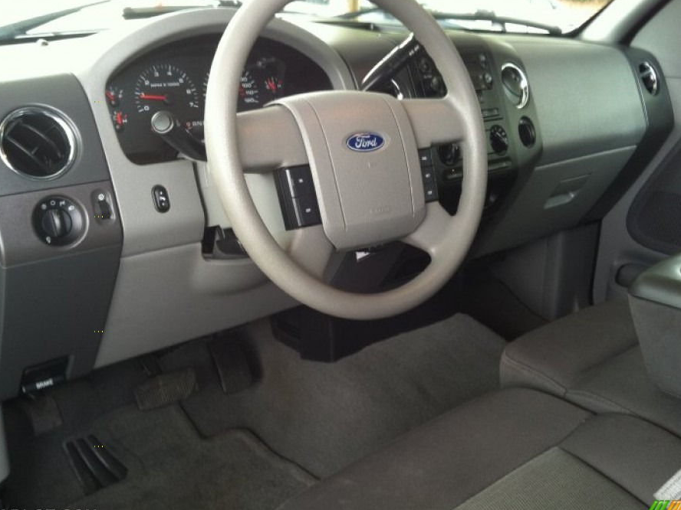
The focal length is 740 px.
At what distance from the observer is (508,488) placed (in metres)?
0.99

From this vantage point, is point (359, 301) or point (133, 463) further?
point (133, 463)

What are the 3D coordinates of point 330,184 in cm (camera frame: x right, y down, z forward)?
(-2, -11, 113)

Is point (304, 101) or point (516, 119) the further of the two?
point (516, 119)

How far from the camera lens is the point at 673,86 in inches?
86.5

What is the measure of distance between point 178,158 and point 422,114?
450 millimetres

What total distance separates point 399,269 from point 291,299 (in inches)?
13.4

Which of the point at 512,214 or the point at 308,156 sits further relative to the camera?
the point at 512,214

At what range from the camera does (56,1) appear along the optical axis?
1441mm

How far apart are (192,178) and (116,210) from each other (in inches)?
6.3

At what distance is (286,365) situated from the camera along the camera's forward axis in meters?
2.08

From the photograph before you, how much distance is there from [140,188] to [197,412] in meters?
0.88

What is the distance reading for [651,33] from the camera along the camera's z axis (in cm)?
221

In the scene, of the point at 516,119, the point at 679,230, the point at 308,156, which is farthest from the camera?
the point at 679,230

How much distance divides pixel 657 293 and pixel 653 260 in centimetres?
118

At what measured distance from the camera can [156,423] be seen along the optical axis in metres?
1.92

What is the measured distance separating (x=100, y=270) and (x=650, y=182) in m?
1.69

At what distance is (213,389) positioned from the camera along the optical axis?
2.03 m

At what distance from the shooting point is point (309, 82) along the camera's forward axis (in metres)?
1.59

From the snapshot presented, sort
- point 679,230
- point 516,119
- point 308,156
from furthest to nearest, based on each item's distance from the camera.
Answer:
point 679,230, point 516,119, point 308,156

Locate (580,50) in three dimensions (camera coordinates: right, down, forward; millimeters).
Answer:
(679, -579, 2073)

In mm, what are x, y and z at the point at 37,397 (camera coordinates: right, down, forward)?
(-672, 316, 1633)

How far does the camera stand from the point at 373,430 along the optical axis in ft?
6.37
